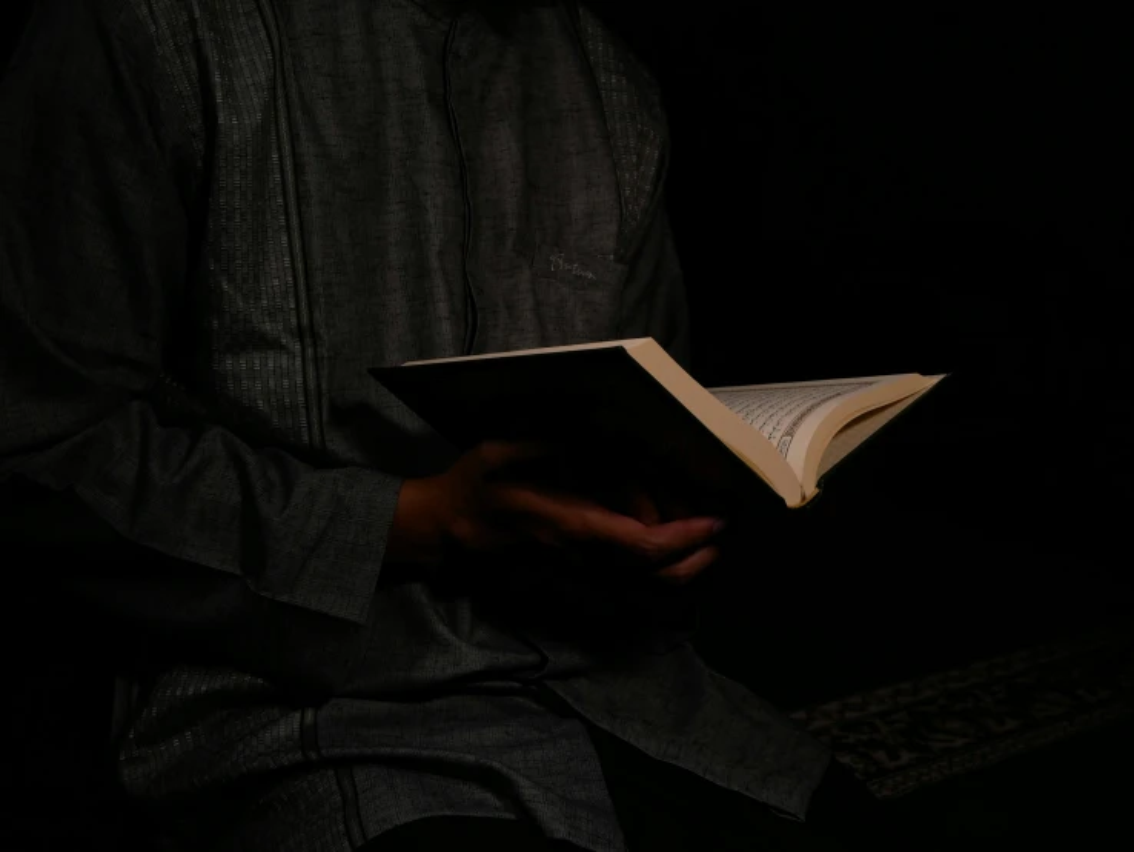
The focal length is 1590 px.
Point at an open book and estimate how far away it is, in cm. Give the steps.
Position in the image: (656, 411)
Edge pixels: (371, 369), (919, 397)
Size in the image = sqrt((919 - 371)^2 + (397 - 369)^2) = 549 px
Actual size: about 29.0 cm
Distance from the camera = focal length * actual size / size in the image = 1590 * 29.0 / 549 = 84.0 cm
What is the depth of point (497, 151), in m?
1.113
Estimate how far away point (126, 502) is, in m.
0.932
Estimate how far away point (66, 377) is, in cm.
93.5
